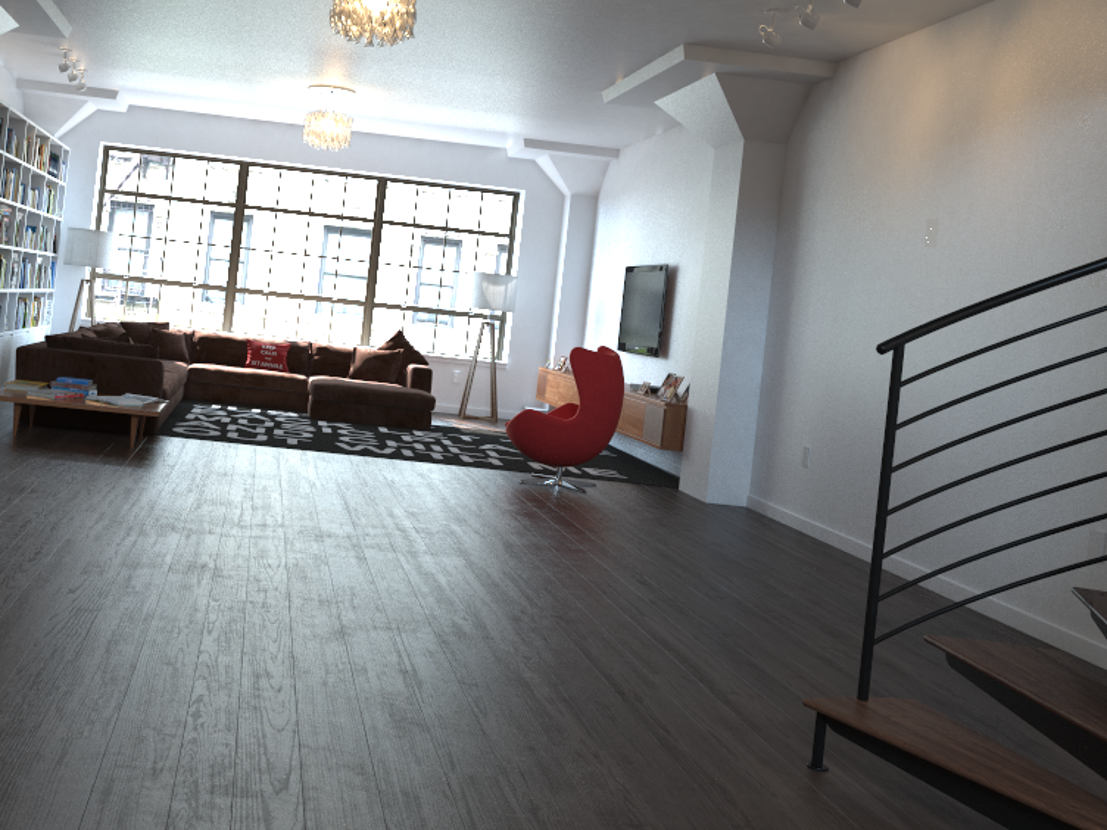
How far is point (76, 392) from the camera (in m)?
9.26
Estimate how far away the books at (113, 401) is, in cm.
889.1
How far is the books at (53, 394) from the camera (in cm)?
887.1
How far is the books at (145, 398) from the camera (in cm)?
924.6
